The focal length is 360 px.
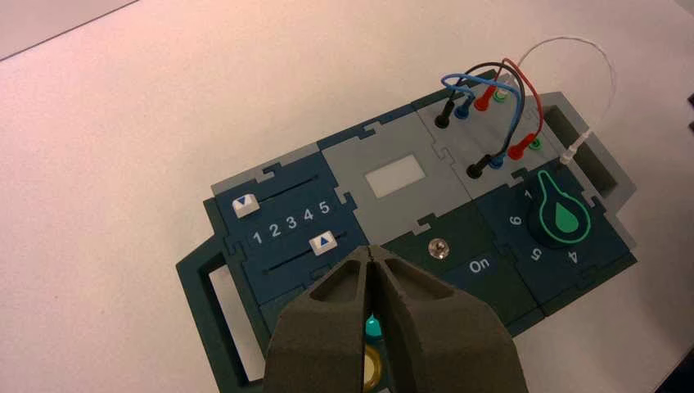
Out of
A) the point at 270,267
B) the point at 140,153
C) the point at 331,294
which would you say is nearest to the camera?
the point at 331,294

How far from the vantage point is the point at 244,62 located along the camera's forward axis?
45.0 centimetres

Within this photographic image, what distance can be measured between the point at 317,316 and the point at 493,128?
0.307 m

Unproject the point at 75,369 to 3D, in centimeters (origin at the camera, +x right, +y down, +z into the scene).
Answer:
(-25.3, 16.0, 32.9)

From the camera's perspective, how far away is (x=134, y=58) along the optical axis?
44.5 cm

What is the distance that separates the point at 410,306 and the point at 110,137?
1.457ft

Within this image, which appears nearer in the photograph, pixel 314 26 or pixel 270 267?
pixel 270 267

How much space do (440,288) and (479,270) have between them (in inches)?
8.54

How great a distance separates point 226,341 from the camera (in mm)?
268

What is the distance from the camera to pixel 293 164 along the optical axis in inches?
12.36

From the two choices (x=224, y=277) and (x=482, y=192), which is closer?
(x=482, y=192)

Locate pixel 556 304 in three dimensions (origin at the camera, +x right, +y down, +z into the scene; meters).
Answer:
(0.169, 0.084, 0.283)

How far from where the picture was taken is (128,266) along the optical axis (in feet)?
1.187

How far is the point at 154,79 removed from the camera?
1.431 ft

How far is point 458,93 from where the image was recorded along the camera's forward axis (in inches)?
13.59

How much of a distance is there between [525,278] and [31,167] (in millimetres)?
519

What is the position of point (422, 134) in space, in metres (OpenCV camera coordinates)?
(0.071, -0.060, 0.329)

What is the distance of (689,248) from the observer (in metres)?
0.397

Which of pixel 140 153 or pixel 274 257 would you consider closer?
pixel 274 257

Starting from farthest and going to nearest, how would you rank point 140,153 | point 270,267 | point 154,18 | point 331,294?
1. point 154,18
2. point 140,153
3. point 270,267
4. point 331,294

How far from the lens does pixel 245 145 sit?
1.354 feet

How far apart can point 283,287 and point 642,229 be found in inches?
16.12

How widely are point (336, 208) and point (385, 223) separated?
4.3cm
